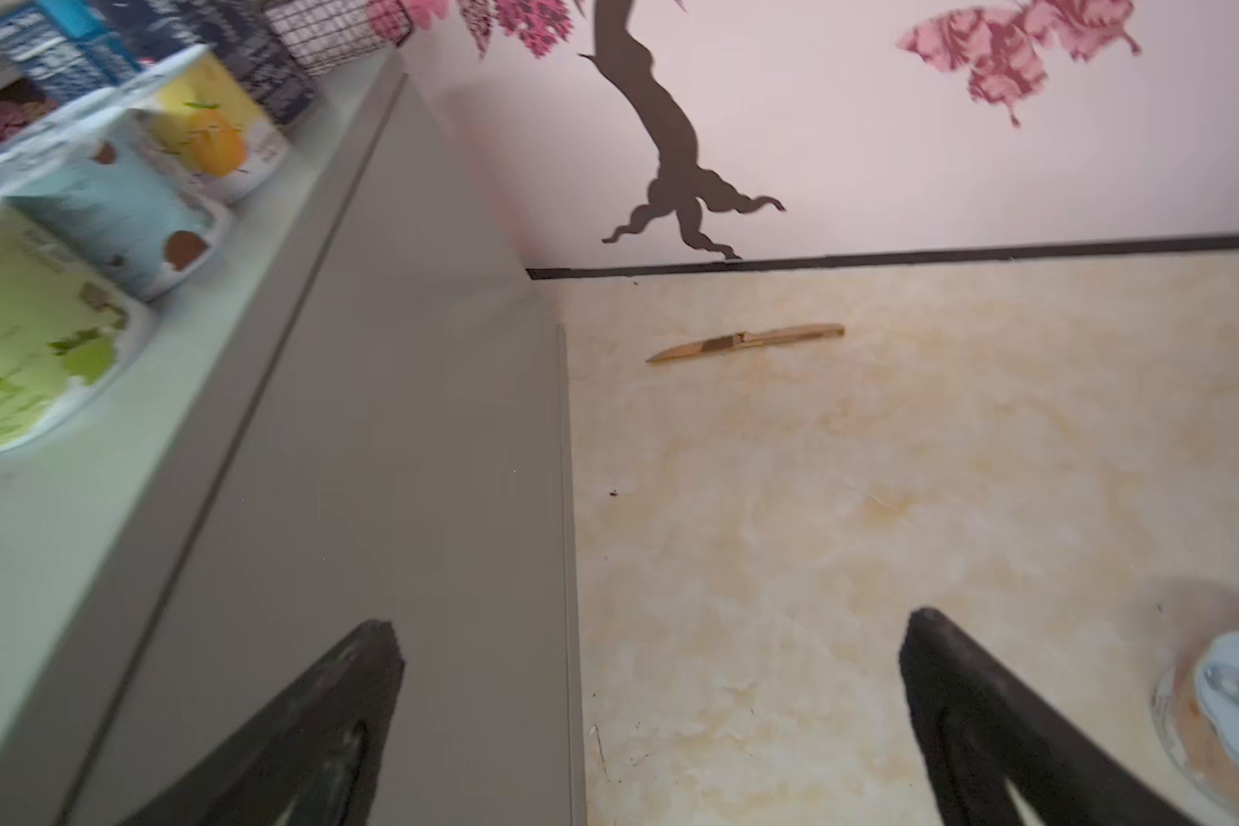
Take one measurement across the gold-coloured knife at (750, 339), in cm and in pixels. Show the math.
Physical span ≈ 20.5 cm
Endpoints: (657, 353), (843, 326)
Span in the image = sqrt((843 - 657)^2 + (353 - 326)^2) = 188 px
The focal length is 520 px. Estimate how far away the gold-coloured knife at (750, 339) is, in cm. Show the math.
Depth = focal length * physical span / span in the image = 520 * 20.5 / 188 = 56.7 cm
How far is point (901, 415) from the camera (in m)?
0.475
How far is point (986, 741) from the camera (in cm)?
7.4
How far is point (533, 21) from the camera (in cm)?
55.7
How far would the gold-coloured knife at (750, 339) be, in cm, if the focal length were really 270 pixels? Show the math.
Depth = focal length * physical span / span in the image = 270 * 20.5 / 188 = 29.4 cm
